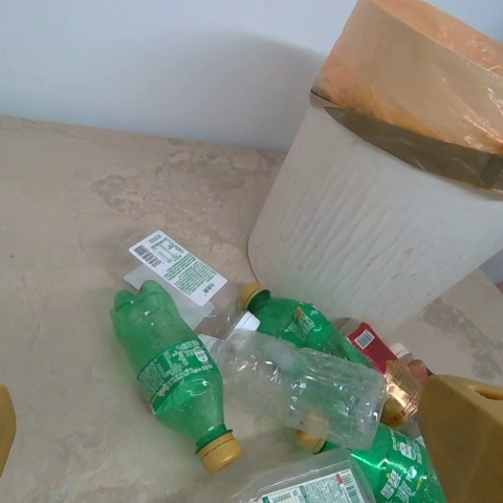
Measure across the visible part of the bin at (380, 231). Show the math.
Real span ≈ 26.9 cm
Opposite edges: (354, 317), (483, 35)
Span in the image = √((483 − 354)² + (317 − 35)²) = 310 px
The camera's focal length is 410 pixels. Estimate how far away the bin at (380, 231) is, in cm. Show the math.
Depth = focal length × real span ÷ span in the image = 410 × 26.9 ÷ 310 = 35.6 cm
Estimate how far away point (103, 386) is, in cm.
34.0
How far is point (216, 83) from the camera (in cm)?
64.4
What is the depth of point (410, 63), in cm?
29.2
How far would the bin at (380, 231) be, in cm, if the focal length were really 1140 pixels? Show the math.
Depth = focal length × real span ÷ span in the image = 1140 × 26.9 ÷ 310 = 98.9 cm
